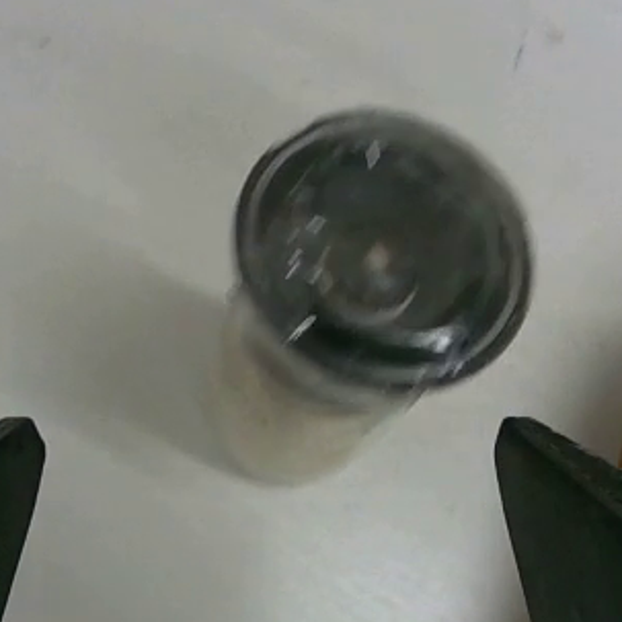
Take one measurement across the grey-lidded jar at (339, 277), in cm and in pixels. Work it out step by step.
Real span ≈ 5.7 cm
Endpoints: (260, 161), (420, 395)
Span in the image = √((420 − 260)² + (395 − 161)²) = 283 px
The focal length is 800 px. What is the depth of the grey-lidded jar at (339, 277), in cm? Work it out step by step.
Distance from the camera = focal length × real span ÷ span in the image = 800 × 5.7 ÷ 283 = 16.1 cm
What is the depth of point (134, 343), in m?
0.282
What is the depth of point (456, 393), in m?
0.295
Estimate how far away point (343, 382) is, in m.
0.158
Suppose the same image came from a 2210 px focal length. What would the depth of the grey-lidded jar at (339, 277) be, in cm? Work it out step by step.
Distance from the camera = focal length × real span ÷ span in the image = 2210 × 5.7 ÷ 283 = 44.5 cm
